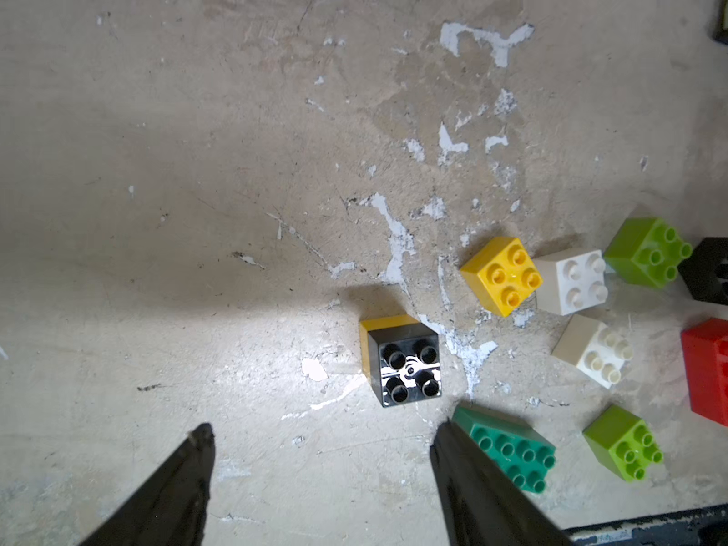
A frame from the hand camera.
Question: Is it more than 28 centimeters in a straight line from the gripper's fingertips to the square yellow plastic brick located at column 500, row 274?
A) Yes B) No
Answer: B

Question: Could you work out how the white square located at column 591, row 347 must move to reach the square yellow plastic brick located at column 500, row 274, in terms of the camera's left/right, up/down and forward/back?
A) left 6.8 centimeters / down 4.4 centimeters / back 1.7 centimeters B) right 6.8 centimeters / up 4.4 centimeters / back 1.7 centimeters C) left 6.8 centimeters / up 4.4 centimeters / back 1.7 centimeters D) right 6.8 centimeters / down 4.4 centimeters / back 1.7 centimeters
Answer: C

